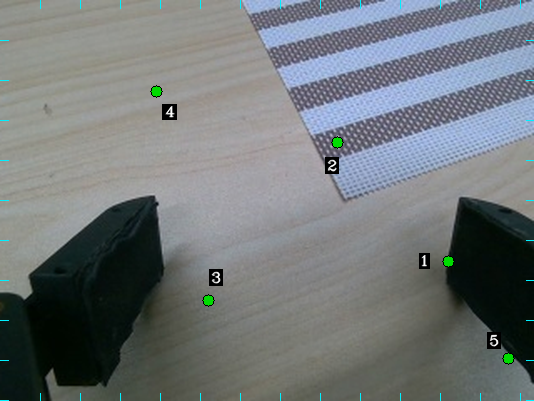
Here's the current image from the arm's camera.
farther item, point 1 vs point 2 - Point 2.
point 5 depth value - 9.1 centimetres.
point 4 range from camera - 13.3 centimetres.
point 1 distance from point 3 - 6.7 centimetres.
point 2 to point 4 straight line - 6.9 centimetres.
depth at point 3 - 9.9 centimetres.
